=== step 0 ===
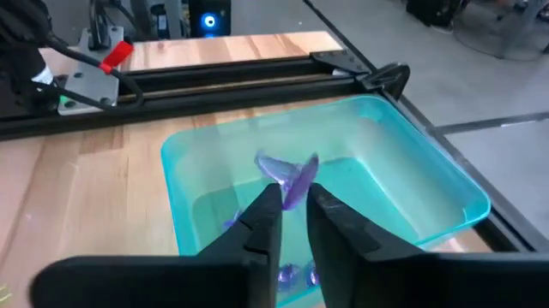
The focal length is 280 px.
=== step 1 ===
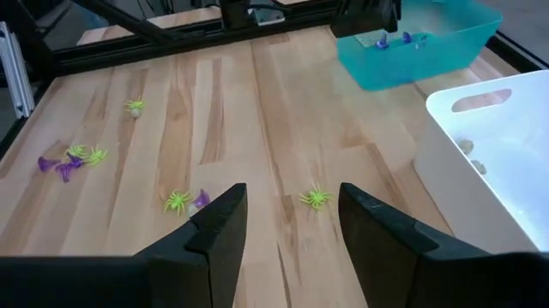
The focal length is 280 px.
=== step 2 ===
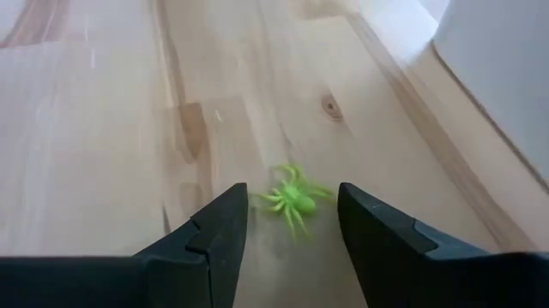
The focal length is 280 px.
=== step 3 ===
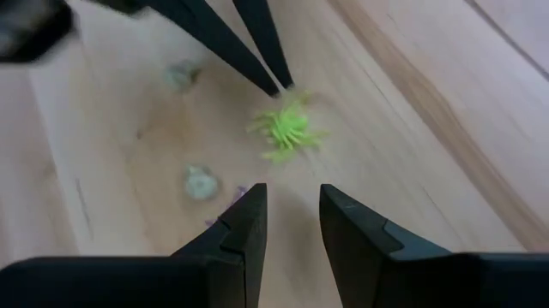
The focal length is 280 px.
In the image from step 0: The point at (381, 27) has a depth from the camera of 2.67 m.
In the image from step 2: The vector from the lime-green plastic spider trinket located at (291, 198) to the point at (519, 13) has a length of 0.12 m.
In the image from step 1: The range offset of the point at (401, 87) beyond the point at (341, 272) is 0.14 m.
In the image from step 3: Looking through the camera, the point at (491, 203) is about 0.10 m away.
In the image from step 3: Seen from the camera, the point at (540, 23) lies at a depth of 0.11 m.
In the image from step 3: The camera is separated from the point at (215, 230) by 0.07 m.
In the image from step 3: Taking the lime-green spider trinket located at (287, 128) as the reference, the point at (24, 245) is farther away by 0.03 m.
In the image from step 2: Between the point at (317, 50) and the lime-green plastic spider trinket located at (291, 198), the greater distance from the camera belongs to the point at (317, 50).
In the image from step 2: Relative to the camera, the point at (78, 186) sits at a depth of 0.11 m.
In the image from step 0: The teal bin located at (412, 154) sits 0.22 m from the camera.
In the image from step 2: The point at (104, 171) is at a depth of 0.12 m.
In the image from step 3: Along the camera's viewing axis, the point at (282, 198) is 0.12 m out.
